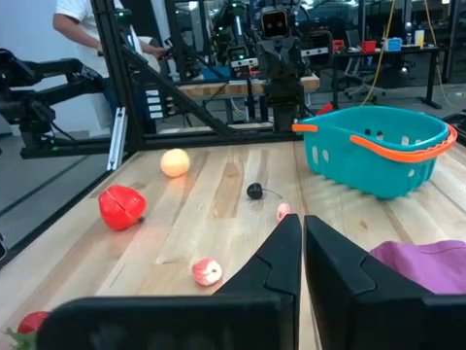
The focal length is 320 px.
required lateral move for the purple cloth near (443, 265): right
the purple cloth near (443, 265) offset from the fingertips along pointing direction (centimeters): 16.8
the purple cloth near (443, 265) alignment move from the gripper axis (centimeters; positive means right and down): 15.3, 14.2
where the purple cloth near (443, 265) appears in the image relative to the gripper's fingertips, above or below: below
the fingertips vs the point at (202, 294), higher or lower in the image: higher
